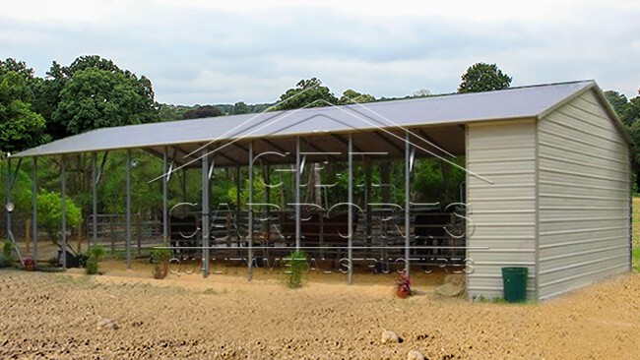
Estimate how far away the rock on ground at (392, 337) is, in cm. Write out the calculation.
Endpoints: (380, 338), (401, 338)
Actual size: about 20.9 cm
Size in the image = 401 - 380 = 21 px
Focal length: about 680 px
Depth = focal length * actual size / size in the image = 680 * 20.9 / 21 = 676.8 cm
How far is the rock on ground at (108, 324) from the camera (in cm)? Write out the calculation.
Endpoints: (96, 324), (119, 325)
Actual size: about 25.6 cm
Size in the image = sqrt((119 - 96)^2 + (325 - 324)^2) = 23 px
Depth = focal length * actual size / size in the image = 680 * 25.6 / 23 = 756.9 cm
